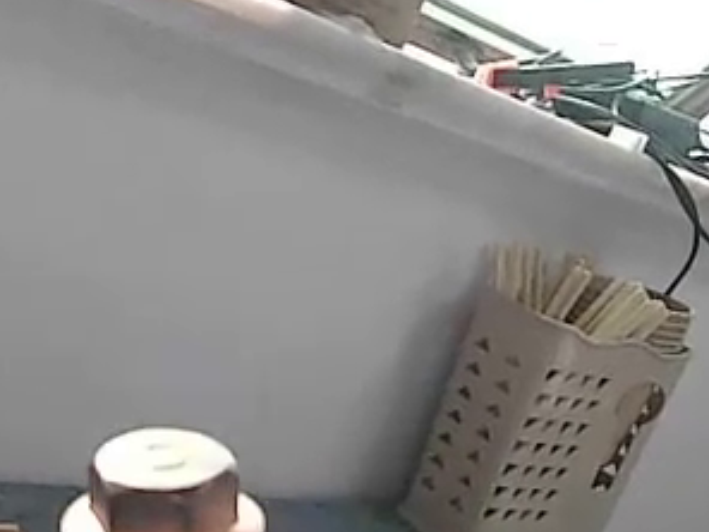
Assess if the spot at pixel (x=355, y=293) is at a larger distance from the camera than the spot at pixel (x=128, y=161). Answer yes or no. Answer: yes
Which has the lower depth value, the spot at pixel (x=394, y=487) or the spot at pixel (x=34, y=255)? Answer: spot at pixel (x=34, y=255)
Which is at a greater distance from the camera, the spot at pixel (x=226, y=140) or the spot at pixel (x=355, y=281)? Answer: spot at pixel (x=355, y=281)
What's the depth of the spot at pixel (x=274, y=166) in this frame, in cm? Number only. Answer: 56
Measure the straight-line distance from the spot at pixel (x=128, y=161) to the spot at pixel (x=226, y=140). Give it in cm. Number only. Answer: 5
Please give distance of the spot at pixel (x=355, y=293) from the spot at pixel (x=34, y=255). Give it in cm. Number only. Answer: 20
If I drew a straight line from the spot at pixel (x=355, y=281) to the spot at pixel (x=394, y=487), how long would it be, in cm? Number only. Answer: 16
